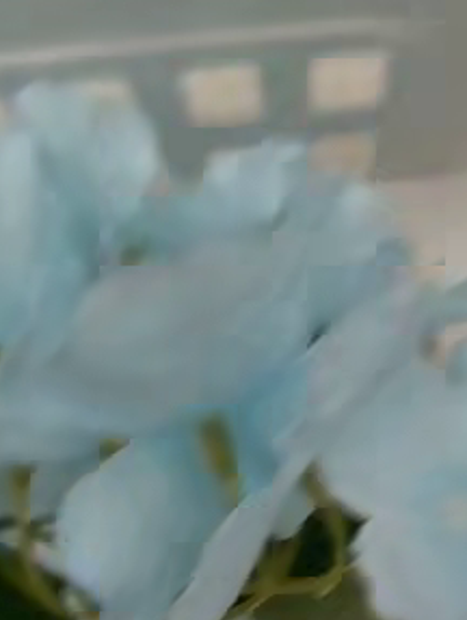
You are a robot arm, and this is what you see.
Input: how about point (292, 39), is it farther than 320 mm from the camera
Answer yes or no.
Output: no
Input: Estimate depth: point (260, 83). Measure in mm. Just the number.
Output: 163
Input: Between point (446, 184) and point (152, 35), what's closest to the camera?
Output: point (152, 35)
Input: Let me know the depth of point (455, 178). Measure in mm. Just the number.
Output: 224
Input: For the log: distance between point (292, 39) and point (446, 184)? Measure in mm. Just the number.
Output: 91
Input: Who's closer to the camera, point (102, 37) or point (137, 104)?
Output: point (102, 37)
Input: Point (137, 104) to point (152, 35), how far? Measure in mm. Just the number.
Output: 27
